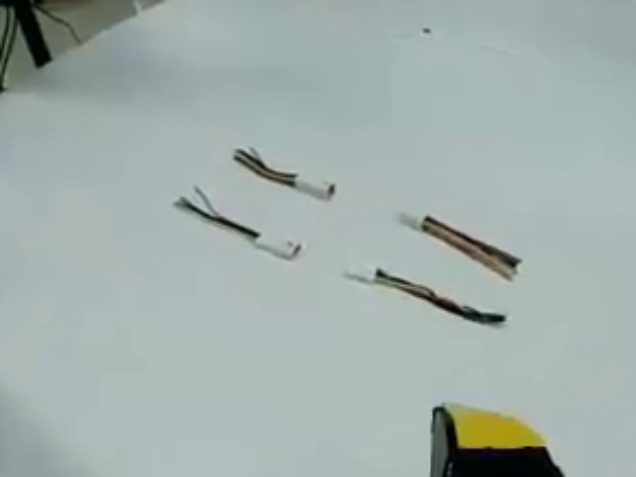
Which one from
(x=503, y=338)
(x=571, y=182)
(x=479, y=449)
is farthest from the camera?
(x=571, y=182)

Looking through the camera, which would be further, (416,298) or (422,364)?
(416,298)

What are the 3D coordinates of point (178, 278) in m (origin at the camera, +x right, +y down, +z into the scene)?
(-0.082, 0.025, 0.266)

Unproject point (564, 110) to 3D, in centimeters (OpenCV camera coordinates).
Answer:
(24.3, -11.3, 38.6)

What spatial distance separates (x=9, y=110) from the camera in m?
0.47

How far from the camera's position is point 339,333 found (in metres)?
0.24

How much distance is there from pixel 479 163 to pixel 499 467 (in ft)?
0.94

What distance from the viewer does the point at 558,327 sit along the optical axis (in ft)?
0.75

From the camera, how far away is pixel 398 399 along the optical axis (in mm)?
209

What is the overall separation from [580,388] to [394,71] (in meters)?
0.35

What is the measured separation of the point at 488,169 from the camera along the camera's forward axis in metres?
0.33

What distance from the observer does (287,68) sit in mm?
469

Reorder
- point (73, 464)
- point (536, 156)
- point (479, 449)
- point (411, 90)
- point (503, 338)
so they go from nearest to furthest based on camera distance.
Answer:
point (479, 449), point (73, 464), point (503, 338), point (536, 156), point (411, 90)

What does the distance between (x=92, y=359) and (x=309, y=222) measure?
0.16m

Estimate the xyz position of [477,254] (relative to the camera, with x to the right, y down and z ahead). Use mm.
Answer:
(98, 11, 270)

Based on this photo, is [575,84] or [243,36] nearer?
[575,84]

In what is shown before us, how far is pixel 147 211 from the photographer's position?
0.31 meters

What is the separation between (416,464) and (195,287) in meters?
0.16

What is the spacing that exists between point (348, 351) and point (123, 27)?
680mm

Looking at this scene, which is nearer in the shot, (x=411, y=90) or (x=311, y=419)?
(x=311, y=419)

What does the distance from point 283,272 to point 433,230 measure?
3.84 inches

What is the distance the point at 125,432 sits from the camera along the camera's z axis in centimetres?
19.5

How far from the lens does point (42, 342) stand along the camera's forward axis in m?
0.23
